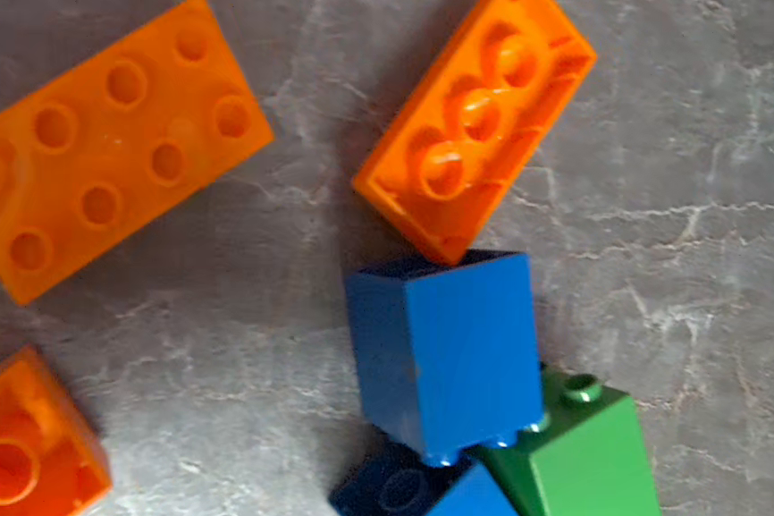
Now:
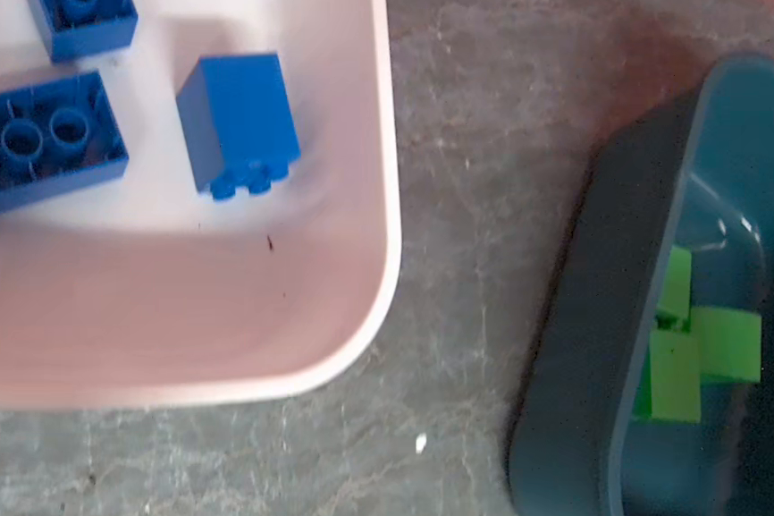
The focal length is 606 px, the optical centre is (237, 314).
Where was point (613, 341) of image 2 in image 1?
out of view
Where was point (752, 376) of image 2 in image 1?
out of view
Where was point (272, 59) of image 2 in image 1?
out of view
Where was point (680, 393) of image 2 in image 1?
out of view
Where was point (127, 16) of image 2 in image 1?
out of view
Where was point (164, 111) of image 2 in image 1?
out of view
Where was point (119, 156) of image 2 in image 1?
out of view
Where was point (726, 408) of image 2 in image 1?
out of view
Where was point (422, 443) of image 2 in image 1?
out of view
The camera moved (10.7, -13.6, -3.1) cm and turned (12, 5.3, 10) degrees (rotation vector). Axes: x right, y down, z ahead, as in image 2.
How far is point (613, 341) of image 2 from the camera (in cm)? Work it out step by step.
Same point in image 1: out of view, so can't triangulate
Depth ≈ 24.4 cm
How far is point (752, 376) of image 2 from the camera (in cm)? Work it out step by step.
Same point in image 1: out of view, so can't triangulate
Depth ≈ 29.9 cm
